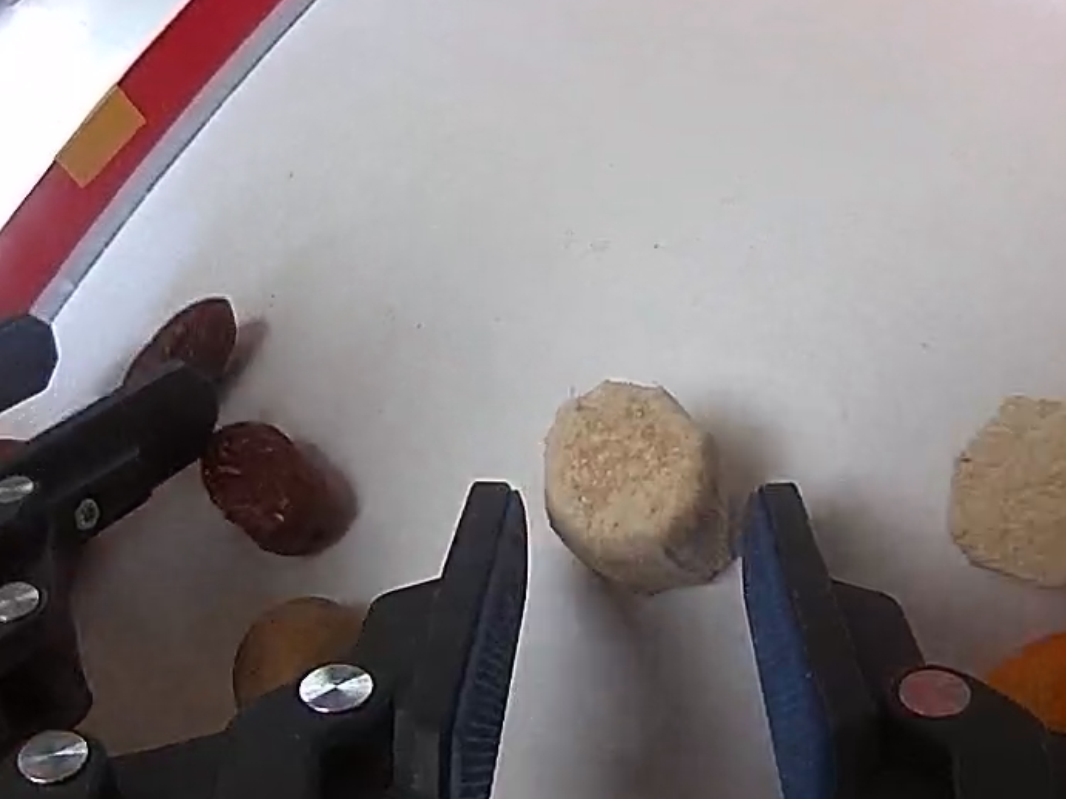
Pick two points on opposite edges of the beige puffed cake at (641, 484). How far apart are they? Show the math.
Actual size ≈ 2.3 cm
Opposite edges: (544, 503), (717, 471)
Size in the image = √((717 − 544)² + (503 − 471)²) = 176 px
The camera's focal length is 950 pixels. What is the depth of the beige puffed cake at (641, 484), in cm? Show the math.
Depth = focal length × actual size / size in the image = 950 × 2.3 / 176 = 12.4 cm
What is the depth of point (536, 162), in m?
0.190
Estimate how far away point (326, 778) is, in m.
0.068
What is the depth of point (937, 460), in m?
0.134
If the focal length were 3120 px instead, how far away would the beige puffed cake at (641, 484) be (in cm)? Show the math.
Depth = focal length × actual size / size in the image = 3120 × 2.3 / 176 = 40.8 cm
